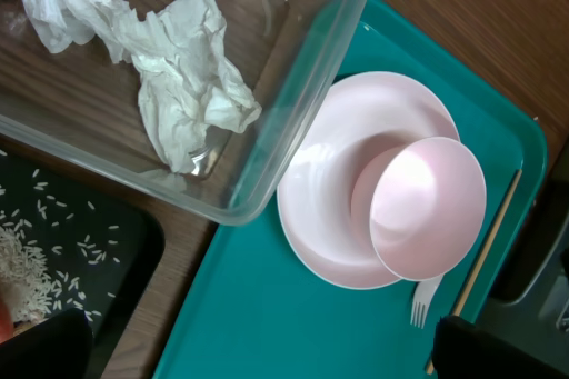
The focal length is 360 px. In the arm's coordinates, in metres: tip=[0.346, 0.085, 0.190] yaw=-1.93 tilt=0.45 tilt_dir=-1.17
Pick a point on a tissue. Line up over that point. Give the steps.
Tissue: at (179, 77)
Where the gripper would land: (178, 207)
Offset right in the image ≈ 0.001 m
Offset up in the image ≈ 0.096 m
Image right, in the arm's axes = (cos(yaw), sin(yaw)) = (cos(-1.93), sin(-1.93)) = (-0.352, -0.936)
Image up, in the arm's axes = (-sin(yaw), cos(yaw)) = (0.936, -0.352)
Move = offset right × image right + offset up × image up = 0.001 × (-0.352, -0.936) + 0.096 × (0.936, -0.352) = (0.090, -0.035) m
Goal = tip + move = (0.346, 0.085) + (0.090, -0.035) = (0.436, 0.050) m
Length of the move = √(0.090² + (-0.035)²) = 0.097 m
Already lined up (within 0.02 m)? 0.097 ≥ 0.02, so no
